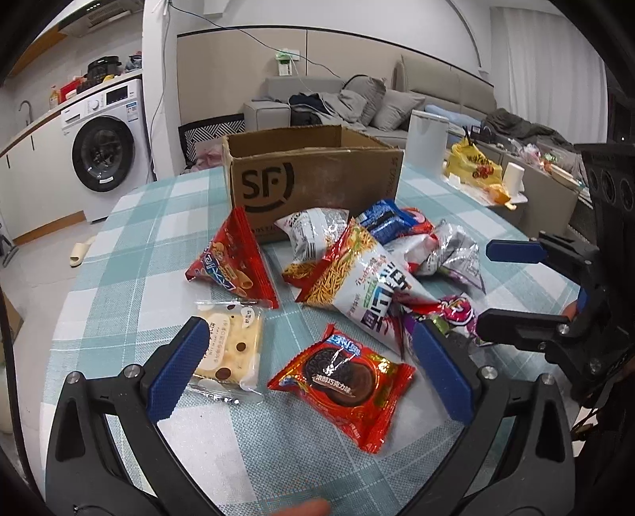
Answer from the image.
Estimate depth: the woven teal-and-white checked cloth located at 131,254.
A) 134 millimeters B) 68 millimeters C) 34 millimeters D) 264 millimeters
D) 264 millimeters
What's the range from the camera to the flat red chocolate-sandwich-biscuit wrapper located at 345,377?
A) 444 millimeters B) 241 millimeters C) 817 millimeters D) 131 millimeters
D) 131 millimeters
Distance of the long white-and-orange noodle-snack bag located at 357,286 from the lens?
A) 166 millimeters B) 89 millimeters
A) 166 millimeters
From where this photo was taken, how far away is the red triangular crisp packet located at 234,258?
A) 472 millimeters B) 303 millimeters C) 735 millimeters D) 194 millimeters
D) 194 millimeters
